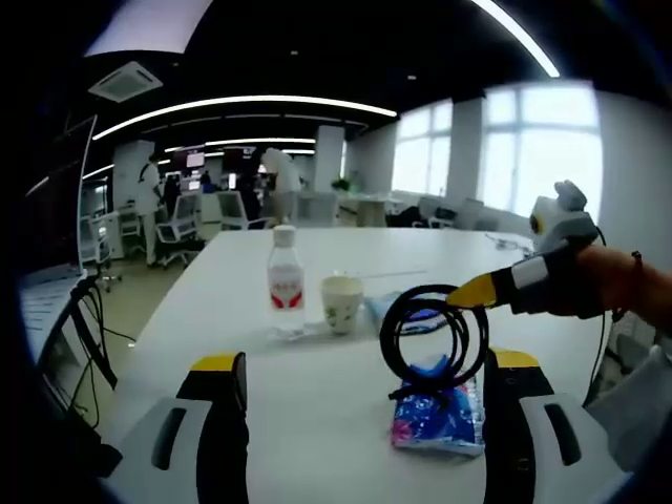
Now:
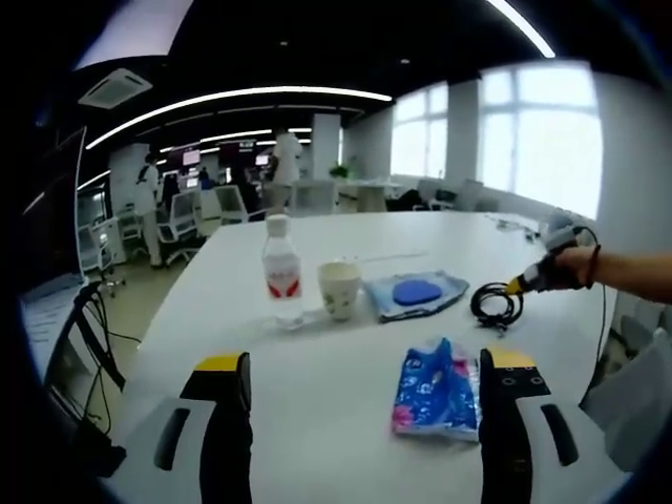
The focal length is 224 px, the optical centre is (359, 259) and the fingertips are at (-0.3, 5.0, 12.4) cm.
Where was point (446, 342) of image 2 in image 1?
[446, 359]
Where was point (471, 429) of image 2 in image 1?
[470, 443]
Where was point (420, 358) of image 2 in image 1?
[420, 374]
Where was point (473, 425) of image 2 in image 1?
[471, 440]
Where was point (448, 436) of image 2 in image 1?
[447, 450]
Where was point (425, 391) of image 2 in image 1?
[425, 406]
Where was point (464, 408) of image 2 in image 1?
[463, 424]
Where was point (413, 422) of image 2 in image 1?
[412, 436]
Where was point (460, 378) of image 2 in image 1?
[459, 394]
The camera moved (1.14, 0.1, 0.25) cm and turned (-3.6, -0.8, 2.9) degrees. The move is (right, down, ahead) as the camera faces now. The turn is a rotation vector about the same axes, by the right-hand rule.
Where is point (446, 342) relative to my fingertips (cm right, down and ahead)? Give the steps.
In image 1: (446, 359)
Lens distortion: too large to triangulate
Estimated depth: about 25.9 cm
Right of the camera: about 11.3 cm
Down from the camera: about 10.8 cm
Offset = (right, down, depth) - fingertips = (11.3, 10.8, 25.9) - (-0.3, 5.0, 12.4) = (11.6, 5.8, 13.5) cm
If I closed now, would that point be between the fingertips? no
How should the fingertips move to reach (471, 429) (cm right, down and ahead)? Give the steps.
In image 1: (470, 443)
Lens distortion: too large to triangulate
Estimated depth: about 16.5 cm
Right of the camera: about 12.2 cm
Down from the camera: about 18.5 cm
Offset = (right, down, depth) - fingertips = (12.2, 18.5, 16.5) - (-0.3, 5.0, 12.4) = (12.5, 13.5, 4.1) cm
If I closed now, would that point be between the fingertips? no
